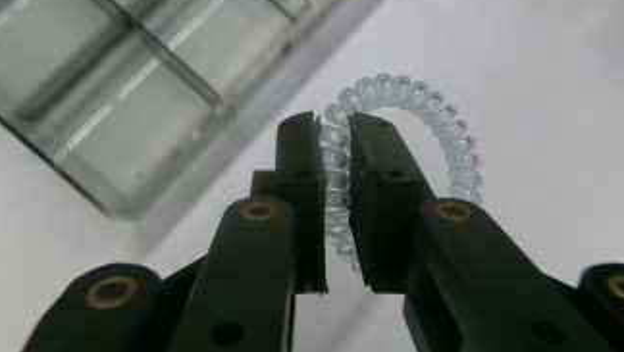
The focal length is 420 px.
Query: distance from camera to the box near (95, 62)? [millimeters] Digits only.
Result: 192
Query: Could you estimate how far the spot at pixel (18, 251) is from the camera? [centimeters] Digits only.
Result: 17.8
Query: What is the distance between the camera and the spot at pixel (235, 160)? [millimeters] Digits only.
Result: 197
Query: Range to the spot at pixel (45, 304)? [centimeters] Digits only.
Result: 17.7
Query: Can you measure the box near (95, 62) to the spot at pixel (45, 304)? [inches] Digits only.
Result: 4.3
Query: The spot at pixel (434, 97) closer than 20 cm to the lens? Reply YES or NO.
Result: YES.
